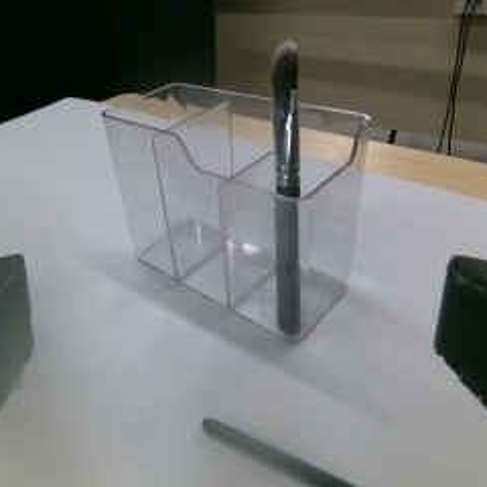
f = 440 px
* **the organizer seen at column 193, row 210 width estimate:** 5.1in
* **the organizer seen at column 193, row 210 ↔ the makeup brush seen at column 285, row 63 distance:** 3.2in
